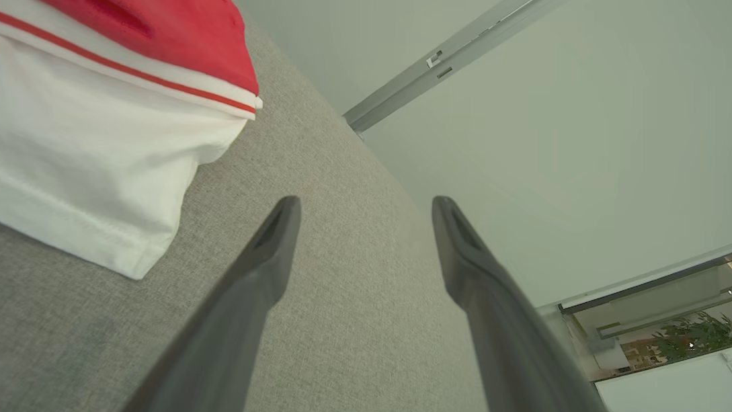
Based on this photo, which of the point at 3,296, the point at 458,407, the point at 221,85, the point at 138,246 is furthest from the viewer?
the point at 458,407

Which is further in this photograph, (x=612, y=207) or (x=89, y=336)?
(x=612, y=207)

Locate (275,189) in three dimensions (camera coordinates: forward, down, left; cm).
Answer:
(25.8, -1.3, 7.2)

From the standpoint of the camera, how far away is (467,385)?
383 millimetres

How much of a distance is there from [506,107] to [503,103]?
0.013 meters

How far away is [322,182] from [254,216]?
0.097 metres

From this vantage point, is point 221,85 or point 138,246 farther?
point 221,85

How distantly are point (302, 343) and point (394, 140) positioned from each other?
2.211ft

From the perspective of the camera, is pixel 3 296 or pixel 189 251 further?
pixel 189 251

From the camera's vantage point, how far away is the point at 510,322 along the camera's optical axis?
0.226ft

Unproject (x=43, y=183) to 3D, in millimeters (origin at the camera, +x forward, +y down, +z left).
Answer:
(121, -9, 128)

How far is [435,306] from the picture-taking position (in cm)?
39.8

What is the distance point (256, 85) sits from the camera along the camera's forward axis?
0.671 feet

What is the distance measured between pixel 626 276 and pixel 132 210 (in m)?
1.374

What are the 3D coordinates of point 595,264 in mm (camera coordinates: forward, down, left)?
(1073, 189, -740)

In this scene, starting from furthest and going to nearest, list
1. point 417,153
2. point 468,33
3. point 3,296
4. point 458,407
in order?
1. point 417,153
2. point 468,33
3. point 458,407
4. point 3,296

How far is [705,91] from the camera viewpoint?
694 mm

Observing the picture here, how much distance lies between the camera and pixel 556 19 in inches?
24.71

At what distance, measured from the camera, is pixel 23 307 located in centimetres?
12.1

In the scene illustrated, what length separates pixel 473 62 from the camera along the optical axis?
69.3cm

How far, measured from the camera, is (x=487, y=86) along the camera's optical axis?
725mm

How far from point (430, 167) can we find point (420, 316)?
1.884ft

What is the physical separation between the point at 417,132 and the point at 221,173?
65.3 centimetres
